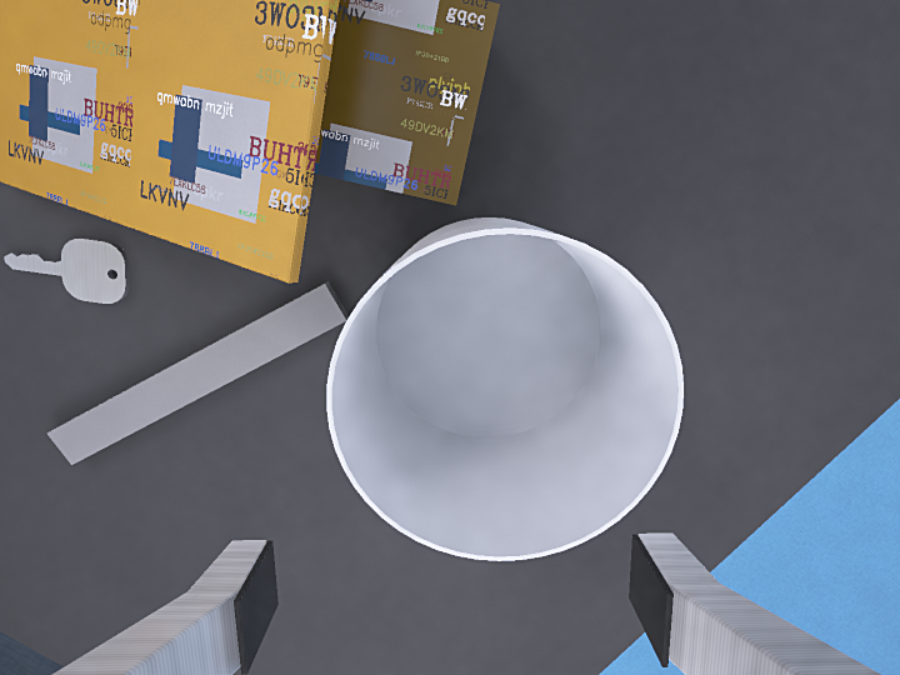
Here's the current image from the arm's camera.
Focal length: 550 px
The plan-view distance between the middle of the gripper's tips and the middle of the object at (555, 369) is 2.5 centimetres.
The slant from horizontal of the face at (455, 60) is 0 deg.
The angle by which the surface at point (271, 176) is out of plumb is 64 deg.
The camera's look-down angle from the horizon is 74 deg.
